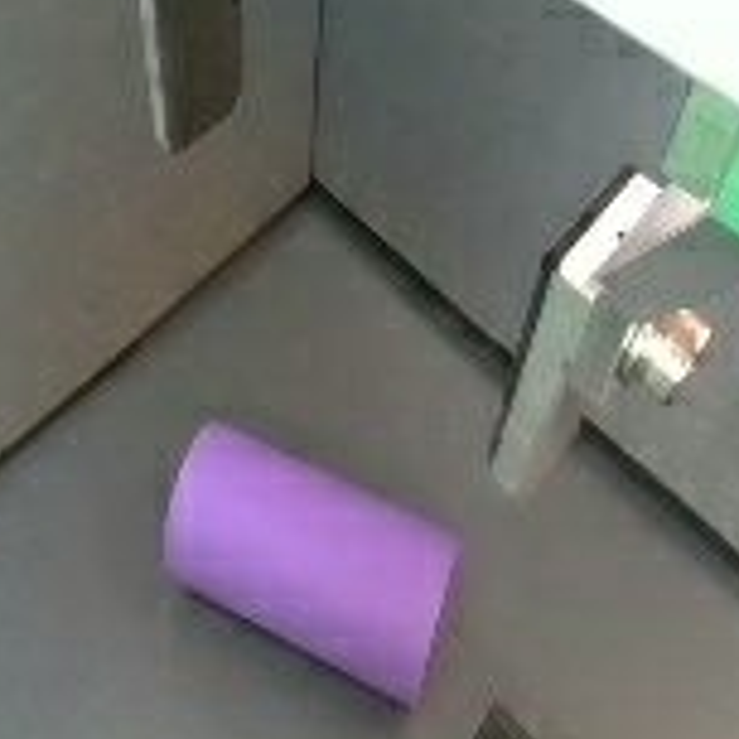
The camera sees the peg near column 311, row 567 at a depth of 0.261 metres.
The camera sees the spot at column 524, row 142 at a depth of 0.361 metres.
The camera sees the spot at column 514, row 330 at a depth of 0.361 metres.
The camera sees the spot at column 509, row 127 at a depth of 0.365 metres.
